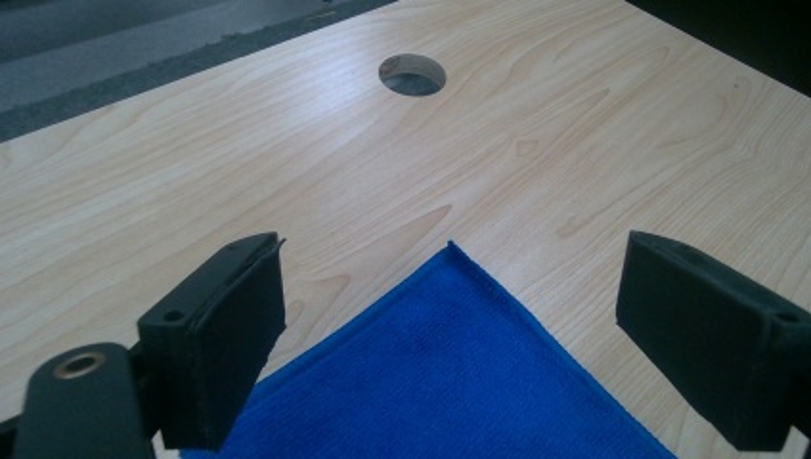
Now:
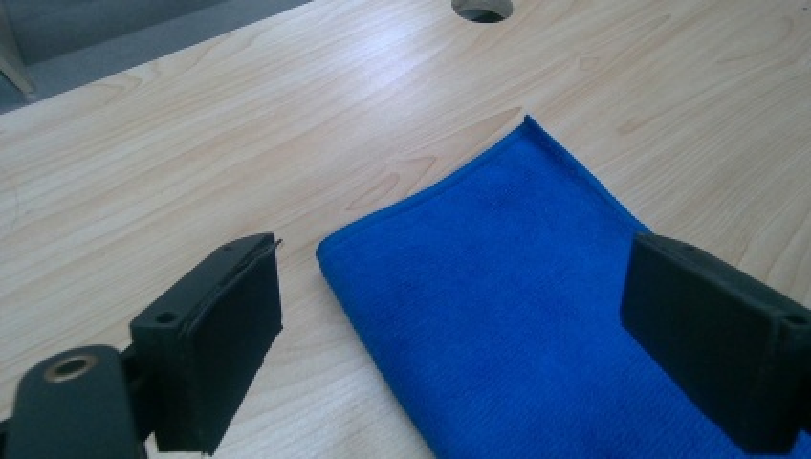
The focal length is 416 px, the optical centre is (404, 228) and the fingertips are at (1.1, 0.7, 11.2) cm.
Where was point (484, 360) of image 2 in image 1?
out of view
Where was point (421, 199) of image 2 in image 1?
[323, 353]
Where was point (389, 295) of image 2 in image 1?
out of view
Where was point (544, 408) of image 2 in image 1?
out of view
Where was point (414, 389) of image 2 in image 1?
out of view
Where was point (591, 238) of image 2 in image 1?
[527, 388]
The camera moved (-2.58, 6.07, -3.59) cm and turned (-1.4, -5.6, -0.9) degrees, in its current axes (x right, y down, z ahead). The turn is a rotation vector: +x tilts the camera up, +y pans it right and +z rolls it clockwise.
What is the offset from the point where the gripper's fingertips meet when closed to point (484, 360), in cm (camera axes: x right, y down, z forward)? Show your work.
Same point in image 1: out of view, so can't triangulate
Depth ≈ 17.6 cm
Right of the camera = (x - centre x) · depth / focal length = (484 - 404) · 17.6 / 416 = 3.4 cm
Down from the camera = (y - centre y) · depth / focal length = (360 - 228) · 17.6 / 416 = 5.6 cm
From the fingertips = (right, down, depth) - fingertips = (3.4, 5.6, 17.6) - (1.1, 0.7, 11.2) = (2.3, 4.9, 6.4) cm
Would the fingertips close on that exact spot? no
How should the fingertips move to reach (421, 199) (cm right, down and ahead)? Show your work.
Same point in image 1: (323, 353)
Lens distortion: small
Without the rotation = (323, 353) rotated by (1.4, 5.6, 0.9) degrees = (363, 339)
Parallax in y = 339 - 199 = 140 px
Pixels from centre = 339 - 228 = 111 px
Depth = (focal length · move down - pixels from centre · move ahead) / parallax = (416 · 6.07 - 111 · (-3.59)) / 140 = (2525.12 - (-398.49)) / 140 = 2923.61 / 140 = 20.9 cm
Right of the camera = (x - centre x) · depth / focal length = (421 - 404) · 20.9 / 416 = 0.9 cm
Down from the camera = (y - centre y) · depth / focal length = (199 - 228) · 20.9 / 416 = -1.5 cm
From the fingertips = (right, down, depth) - fingertips = (0.9, -1.5, 20.9) - (1.1, 0.7, 11.2) = (-0.2, -2.2, 9.7) cm
Would the fingertips close on that exact spot? no
